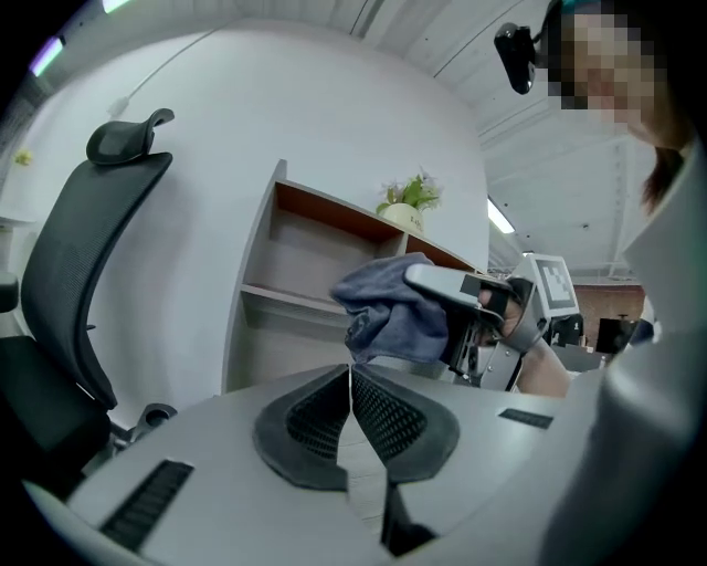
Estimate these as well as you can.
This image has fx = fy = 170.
1. Which has more distance from the camera: point column 308, row 184 or point column 470, row 232?
point column 470, row 232
2. How far off is point column 414, row 215 from whoever took this picture in mm? Just the number.
396
3. Work out how far point column 227, row 360 is from the camera's viewpoint. (in mm) Just the number.
245
4. how far away is point column 225, row 163 from the camera in this shot
(in mm) Just the number.
343
